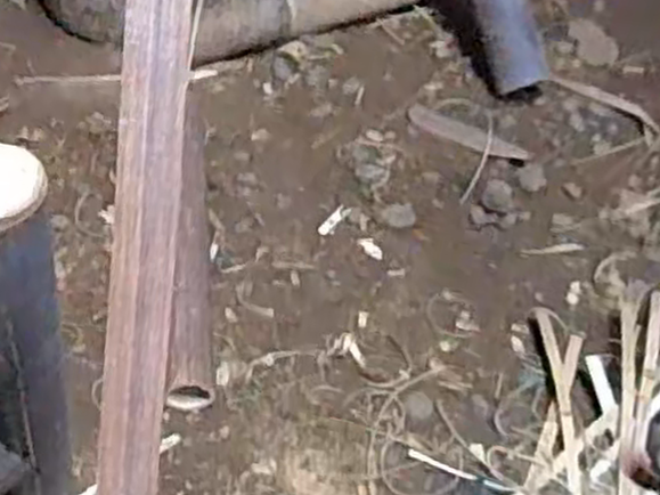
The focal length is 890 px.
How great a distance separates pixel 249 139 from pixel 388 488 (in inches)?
21.89

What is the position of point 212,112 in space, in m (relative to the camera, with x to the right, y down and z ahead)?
(-0.175, -0.197, 1.312)

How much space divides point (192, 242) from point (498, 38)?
0.545 metres

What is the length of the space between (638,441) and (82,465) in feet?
1.951

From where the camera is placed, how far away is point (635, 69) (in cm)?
147.5

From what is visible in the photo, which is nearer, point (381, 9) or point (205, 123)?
point (205, 123)

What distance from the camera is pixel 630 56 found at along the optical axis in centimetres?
150.5

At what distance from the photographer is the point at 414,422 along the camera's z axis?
3.362 feet

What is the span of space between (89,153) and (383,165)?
41.4cm

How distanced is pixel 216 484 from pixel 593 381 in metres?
0.451

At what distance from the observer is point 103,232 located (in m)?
1.161

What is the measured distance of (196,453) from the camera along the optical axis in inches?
38.03

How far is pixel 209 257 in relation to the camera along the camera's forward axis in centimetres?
110.9

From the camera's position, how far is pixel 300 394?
1.038 m

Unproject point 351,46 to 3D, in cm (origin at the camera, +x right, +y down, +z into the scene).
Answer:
(2.5, -30.7, 143.1)

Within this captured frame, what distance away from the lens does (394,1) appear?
1.475 m

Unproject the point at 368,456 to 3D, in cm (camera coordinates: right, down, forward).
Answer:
(3.9, 22.9, 98.9)

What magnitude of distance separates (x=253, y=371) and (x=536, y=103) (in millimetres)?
655

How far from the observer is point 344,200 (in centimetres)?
124.7
